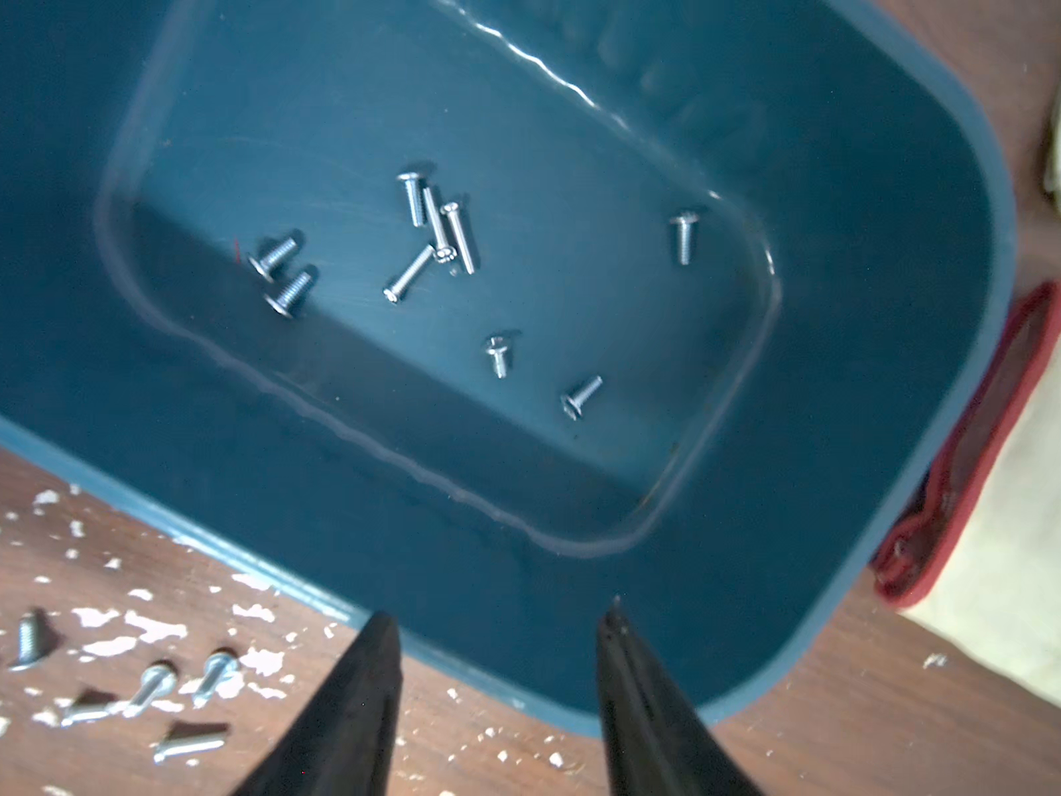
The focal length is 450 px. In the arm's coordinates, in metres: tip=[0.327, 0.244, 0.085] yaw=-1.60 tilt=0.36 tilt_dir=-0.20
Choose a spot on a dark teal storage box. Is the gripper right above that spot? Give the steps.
Dark teal storage box: pixel (81, 142)
Going straight down, the gripper lands at: (483, 511)
Gap right in the picture ≈ -0.120 m
Gap up in the picture ≈ 0.113 m
Picture right, in the arm's axes = (cos(yaw), sin(yaw)) = (cos(-1.60), sin(-1.60)) = (-0.029, -1.000)
Picture up, in the arm's axes = (-sin(yaw), cos(yaw)) = (1.000, -0.029)
Move = gap right × picture right + gap up × picture up = -0.120 × (-0.029, -1.000) + 0.113 × (1.000, -0.029) = (0.116, 0.117) m
New position = tip + move = (0.327, 0.244) + (0.116, 0.117) = (0.443, 0.361) m
Distance to move = √(0.116² + 0.117²) = 0.165 m
Lined up (within 0.02 m)? 0.165 ≥ 0.02, so no
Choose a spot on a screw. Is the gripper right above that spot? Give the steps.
Screw: pixel (572, 402)
Going straight down, the gripper lands at: (483, 511)
Gap right in the picture ≈ 0.032 m
Gap up in the picture ≈ 0.038 m
Picture right, in the arm's axes = (cos(yaw), sin(yaw)) = (cos(-1.60), sin(-1.60)) = (-0.029, -1.000)
Picture up, in the arm's axes = (-sin(yaw), cos(yaw)) = (1.000, -0.029)
Move = gap right × picture right + gap up × picture up = 0.032 × (-0.029, -1.000) + 0.038 × (1.000, -0.029) = (0.037, -0.033) m
New position = tip + move = (0.327, 0.244) + (0.037, -0.033) = (0.364, 0.211) m
Distance to move = √(0.037² + (-0.033)²) = 0.050 m
Lined up (within 0.02 m)? 0.050 ≥ 0.02, so no
